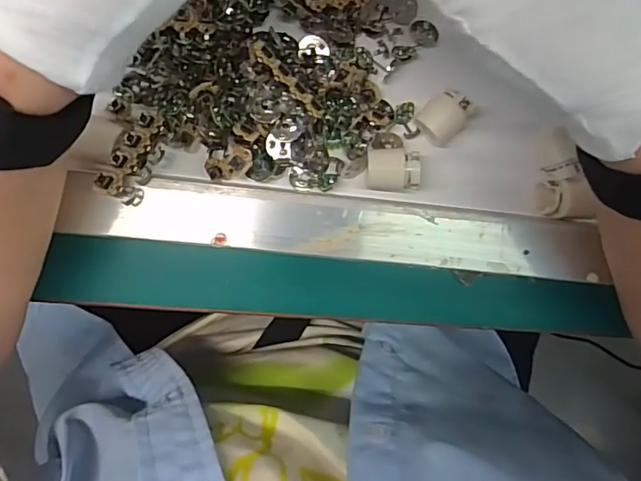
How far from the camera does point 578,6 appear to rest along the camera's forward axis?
143 millimetres

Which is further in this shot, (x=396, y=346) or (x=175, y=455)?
(x=396, y=346)

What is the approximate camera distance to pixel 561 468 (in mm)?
258

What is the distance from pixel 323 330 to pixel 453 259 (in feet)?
0.470

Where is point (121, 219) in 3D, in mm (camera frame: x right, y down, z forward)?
(-115, -14, 296)

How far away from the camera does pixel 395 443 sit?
234 mm

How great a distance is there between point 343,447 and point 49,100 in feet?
0.591

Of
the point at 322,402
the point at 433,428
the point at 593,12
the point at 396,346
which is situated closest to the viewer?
the point at 593,12

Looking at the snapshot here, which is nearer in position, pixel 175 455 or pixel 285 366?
pixel 175 455

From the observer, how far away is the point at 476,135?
260mm

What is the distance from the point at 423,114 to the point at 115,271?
0.218 metres

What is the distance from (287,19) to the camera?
25.0 centimetres

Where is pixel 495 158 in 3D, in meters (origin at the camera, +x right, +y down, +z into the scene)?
(0.092, -0.044, 0.262)

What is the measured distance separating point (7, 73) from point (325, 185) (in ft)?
0.490

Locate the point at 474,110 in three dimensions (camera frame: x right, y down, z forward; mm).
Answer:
(78, -66, 248)

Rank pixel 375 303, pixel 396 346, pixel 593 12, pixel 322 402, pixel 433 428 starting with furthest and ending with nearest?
pixel 375 303 → pixel 396 346 → pixel 322 402 → pixel 433 428 → pixel 593 12

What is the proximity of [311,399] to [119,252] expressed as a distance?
14.7 centimetres

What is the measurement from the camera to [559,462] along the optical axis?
263mm

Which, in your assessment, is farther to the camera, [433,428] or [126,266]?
[126,266]

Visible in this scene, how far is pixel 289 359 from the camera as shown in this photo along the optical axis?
1.056ft

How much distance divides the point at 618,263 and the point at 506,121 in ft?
0.279

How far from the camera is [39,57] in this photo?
130 millimetres

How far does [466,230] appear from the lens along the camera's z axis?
0.823 feet
